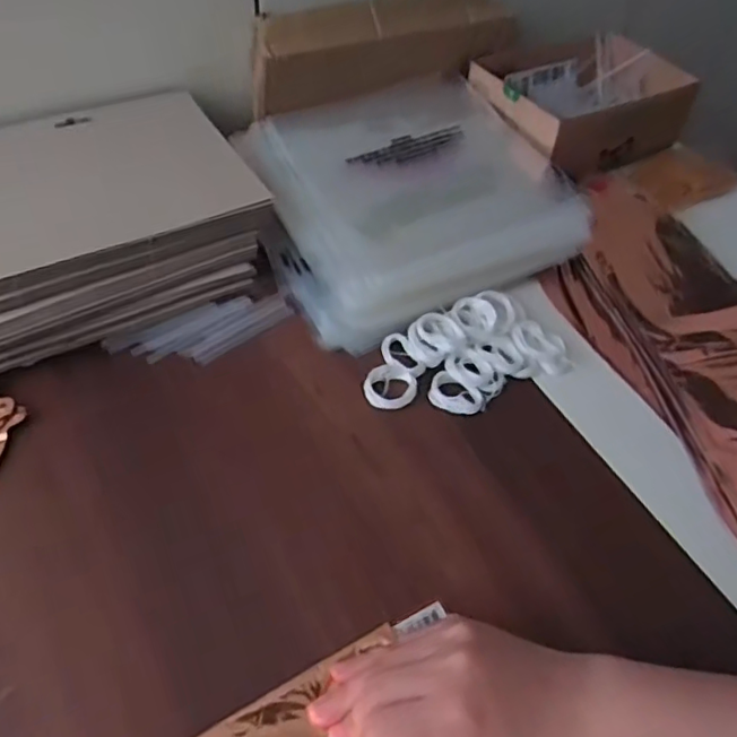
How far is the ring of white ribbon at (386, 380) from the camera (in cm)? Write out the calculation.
Edges: (362, 386), (417, 386)
Physical size ~ 3.8 cm
Size in pixels = 417 - 362 = 55 px
Focal length ~ 650 px
Depth = focal length * physical size / size in pixels = 650 * 3.8 / 55 = 44.9 cm
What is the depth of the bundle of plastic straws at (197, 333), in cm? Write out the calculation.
Edges: (109, 352), (282, 294)
Physical size ~ 12.8 cm
Size in pixels = sqrt((282 - 109)**2 + (352 - 294)**2) = 182 px
Depth = focal length * physical size / size in pixels = 650 * 12.8 / 182 = 45.7 cm
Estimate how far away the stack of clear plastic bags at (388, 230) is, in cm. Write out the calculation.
Edges: (297, 303), (569, 180)
Physical size ~ 24.7 cm
Size in pixels = sqrt((569 - 297)**2 + (303 - 180)**2) = 299 px
Depth = focal length * physical size / size in pixels = 650 * 24.7 / 299 = 53.7 cm
